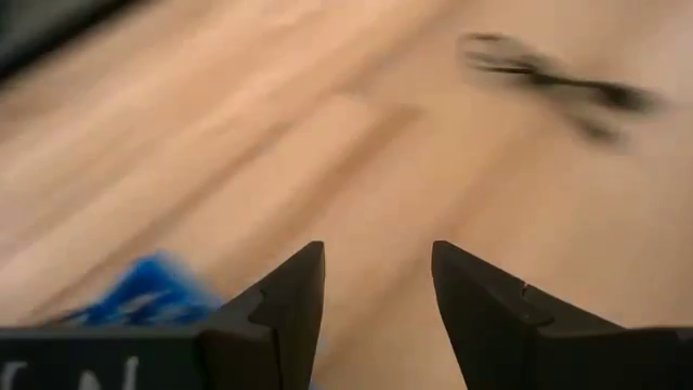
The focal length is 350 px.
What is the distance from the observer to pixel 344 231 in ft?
0.778

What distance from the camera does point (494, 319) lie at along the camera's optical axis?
0.071 metres

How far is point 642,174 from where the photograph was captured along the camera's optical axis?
0.239m

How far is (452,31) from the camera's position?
31.4 cm

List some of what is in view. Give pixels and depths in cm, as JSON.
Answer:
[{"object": "basket", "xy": [146, 295], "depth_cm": 17.7}]

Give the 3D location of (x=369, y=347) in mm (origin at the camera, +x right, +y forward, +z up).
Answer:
(12, 205, -87)

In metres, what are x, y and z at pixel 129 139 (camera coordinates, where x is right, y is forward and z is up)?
(-0.181, 0.287, 0.049)

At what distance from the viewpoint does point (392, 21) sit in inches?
12.82

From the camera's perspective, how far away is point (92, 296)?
0.755ft

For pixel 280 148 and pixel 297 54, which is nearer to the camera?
pixel 280 148

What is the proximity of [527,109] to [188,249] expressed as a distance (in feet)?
0.889

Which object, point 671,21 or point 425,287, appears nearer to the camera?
point 425,287

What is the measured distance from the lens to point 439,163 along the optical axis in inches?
10.06

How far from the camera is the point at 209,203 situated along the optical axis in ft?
0.836

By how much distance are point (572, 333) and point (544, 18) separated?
34.7 centimetres

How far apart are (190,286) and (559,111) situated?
0.280 metres

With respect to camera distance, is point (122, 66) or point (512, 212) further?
point (122, 66)

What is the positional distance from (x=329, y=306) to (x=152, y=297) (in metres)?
0.098
